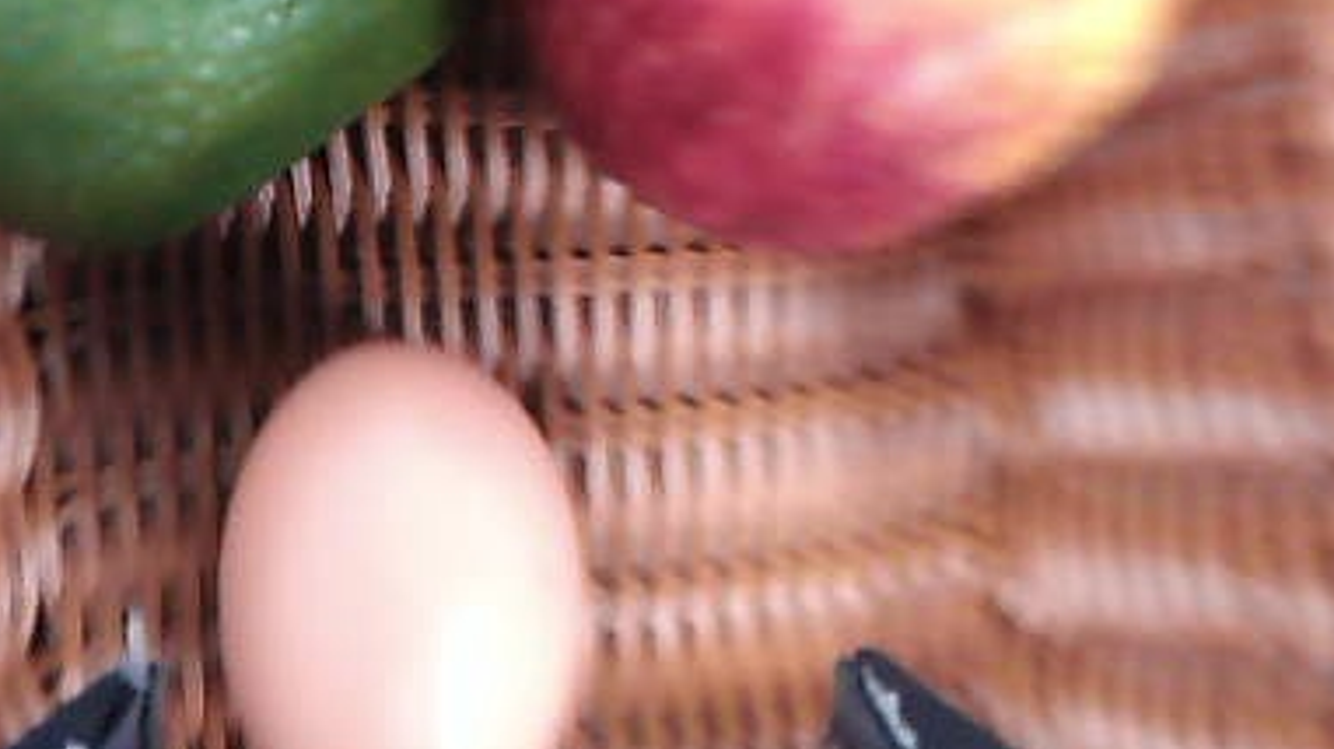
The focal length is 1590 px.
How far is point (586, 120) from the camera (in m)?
0.173
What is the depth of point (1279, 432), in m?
0.179
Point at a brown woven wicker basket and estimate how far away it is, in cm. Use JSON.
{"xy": [1125, 449], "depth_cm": 19.8}
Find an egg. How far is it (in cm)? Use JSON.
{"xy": [404, 561], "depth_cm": 17.5}
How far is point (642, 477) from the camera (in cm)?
21.4
